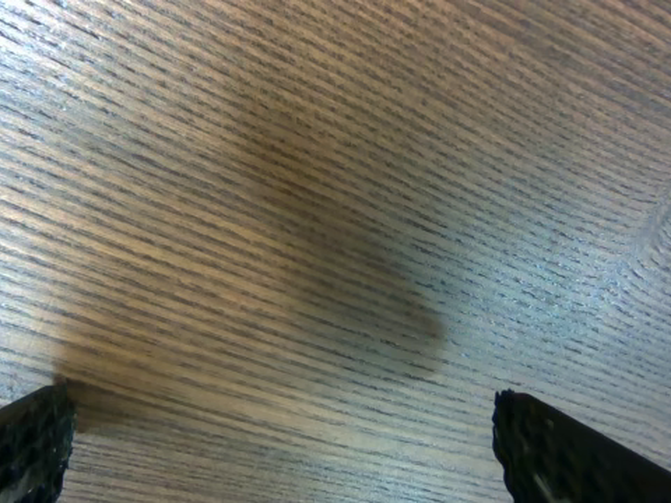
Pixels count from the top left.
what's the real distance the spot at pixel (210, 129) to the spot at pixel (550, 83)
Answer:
~7.0cm.
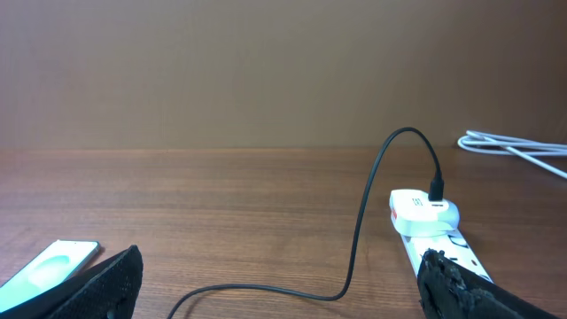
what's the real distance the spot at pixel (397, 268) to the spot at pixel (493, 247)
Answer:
~12.7cm.
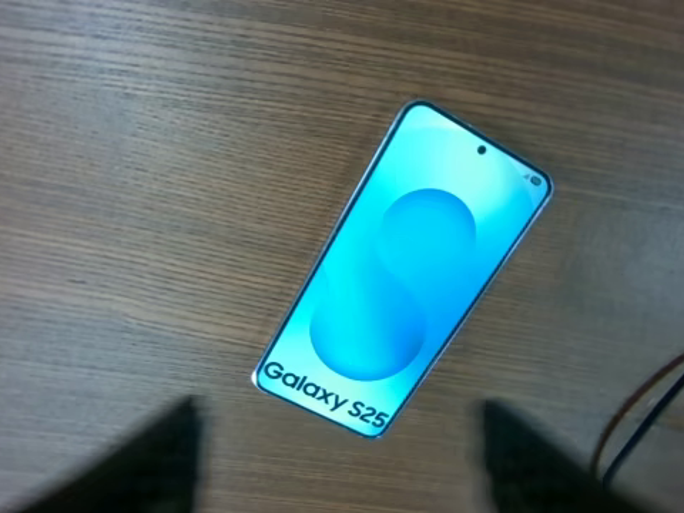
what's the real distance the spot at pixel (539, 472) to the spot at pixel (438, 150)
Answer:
~14.3cm.
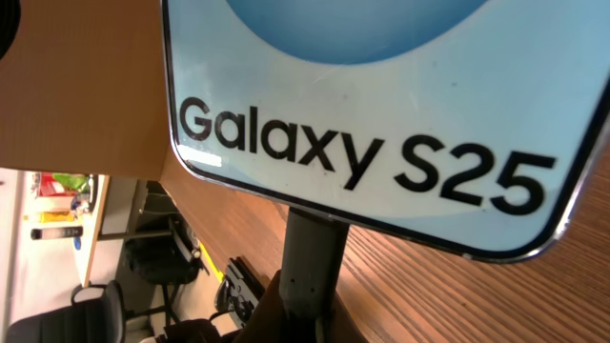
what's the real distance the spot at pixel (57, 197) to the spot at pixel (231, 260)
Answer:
~186.9cm.
